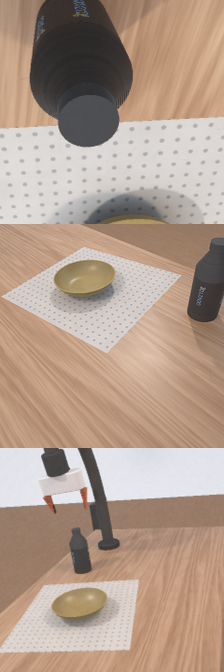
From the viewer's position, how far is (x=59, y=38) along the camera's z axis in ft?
0.637

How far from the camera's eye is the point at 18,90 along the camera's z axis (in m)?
0.324

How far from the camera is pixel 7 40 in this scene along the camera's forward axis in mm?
299

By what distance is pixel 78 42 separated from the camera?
0.192 m
